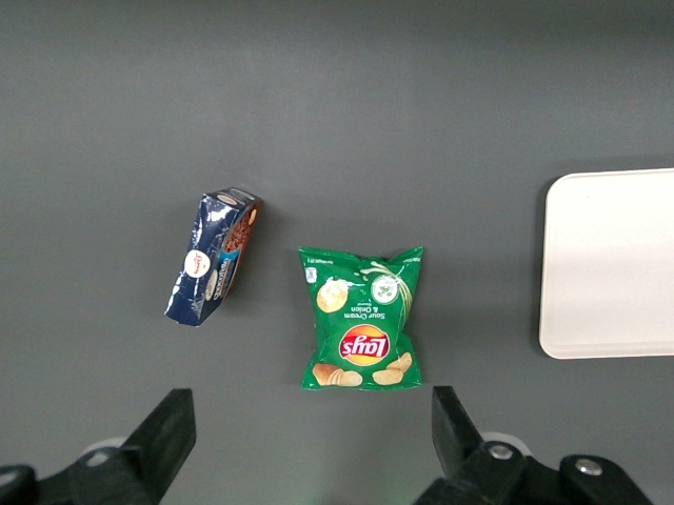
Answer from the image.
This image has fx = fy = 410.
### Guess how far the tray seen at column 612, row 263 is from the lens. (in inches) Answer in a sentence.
The depth at the tray seen at column 612, row 263 is 21.7 in.

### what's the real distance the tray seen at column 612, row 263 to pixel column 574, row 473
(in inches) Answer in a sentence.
The vector from the tray seen at column 612, row 263 to pixel column 574, row 473 has a length of 22.1 in.

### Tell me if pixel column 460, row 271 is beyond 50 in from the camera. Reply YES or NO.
NO

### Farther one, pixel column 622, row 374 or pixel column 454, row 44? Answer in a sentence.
Ranking pixel column 622, row 374 and pixel column 454, row 44 by depth, the farther comes out as pixel column 622, row 374.

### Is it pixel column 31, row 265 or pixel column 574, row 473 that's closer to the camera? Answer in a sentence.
The nearer to the camera, of pixel column 31, row 265 and pixel column 574, row 473, is pixel column 574, row 473.

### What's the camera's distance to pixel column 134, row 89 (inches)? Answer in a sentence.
From where the picture was taken, pixel column 134, row 89 is about 20.1 in away.

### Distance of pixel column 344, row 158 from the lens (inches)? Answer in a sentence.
From the look of it, pixel column 344, row 158 is 20.8 in from the camera.

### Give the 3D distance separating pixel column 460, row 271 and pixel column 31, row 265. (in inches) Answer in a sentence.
As the crow flies, pixel column 460, row 271 to pixel column 31, row 265 is 23.3 in.

